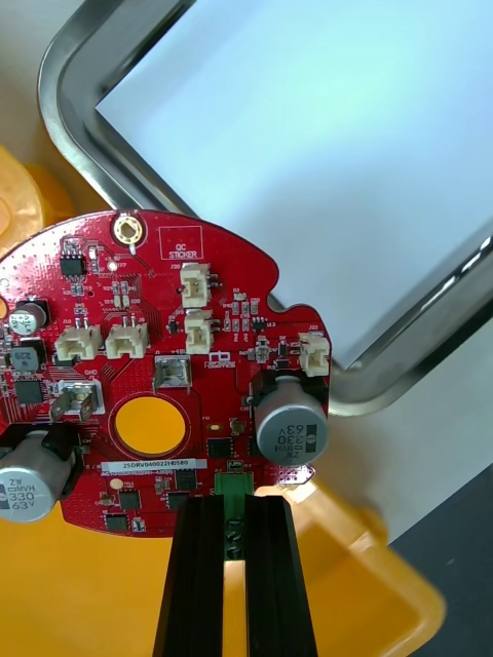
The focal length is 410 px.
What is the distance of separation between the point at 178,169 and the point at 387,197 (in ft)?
0.401

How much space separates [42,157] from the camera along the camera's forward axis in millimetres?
217

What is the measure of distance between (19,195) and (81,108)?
0.072 meters

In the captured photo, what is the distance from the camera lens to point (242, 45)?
211 mm

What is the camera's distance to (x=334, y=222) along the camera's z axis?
0.237 metres

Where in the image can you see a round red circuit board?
(154, 349)

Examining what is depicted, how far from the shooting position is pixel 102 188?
0.196 meters

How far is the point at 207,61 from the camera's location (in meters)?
0.211

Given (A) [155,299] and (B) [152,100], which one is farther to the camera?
(B) [152,100]

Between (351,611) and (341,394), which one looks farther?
(351,611)

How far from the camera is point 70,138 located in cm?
18.9

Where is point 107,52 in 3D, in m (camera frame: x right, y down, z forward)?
(-0.063, -0.130, 0.195)

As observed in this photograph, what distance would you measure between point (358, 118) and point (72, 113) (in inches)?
5.97

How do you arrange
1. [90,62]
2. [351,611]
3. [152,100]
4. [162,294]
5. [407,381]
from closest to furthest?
[162,294]
[90,62]
[152,100]
[407,381]
[351,611]

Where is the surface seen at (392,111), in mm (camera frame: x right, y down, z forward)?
(88, -116, 224)

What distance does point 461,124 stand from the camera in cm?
22.9

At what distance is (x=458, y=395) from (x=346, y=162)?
6.86 inches

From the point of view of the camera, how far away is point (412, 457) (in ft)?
0.934
